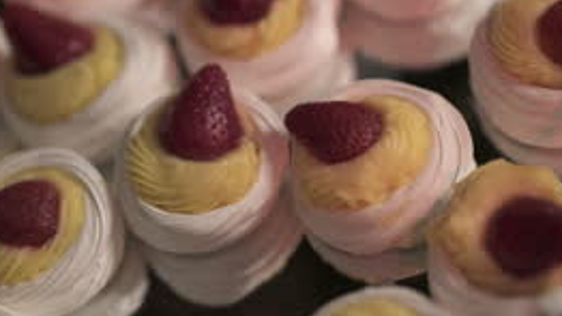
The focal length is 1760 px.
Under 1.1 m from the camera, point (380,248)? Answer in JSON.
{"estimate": true}

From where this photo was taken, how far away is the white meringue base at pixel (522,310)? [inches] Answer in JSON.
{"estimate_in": 18.2}

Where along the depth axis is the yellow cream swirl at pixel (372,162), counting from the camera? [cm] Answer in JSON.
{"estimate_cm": 50.0}

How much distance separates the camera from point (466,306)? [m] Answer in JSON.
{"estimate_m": 0.475}

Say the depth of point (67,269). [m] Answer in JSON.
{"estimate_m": 0.517}

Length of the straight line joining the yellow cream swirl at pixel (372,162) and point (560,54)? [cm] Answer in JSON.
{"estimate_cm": 6.4}

